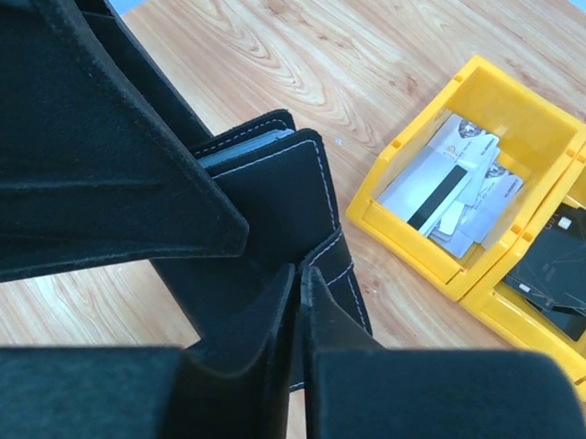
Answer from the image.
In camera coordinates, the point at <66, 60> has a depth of 90 millimeters.
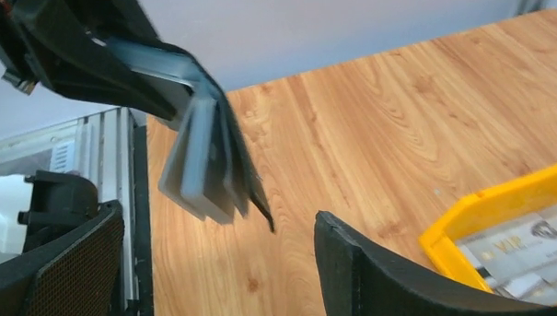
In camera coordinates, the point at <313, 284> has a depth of 433 millimeters.
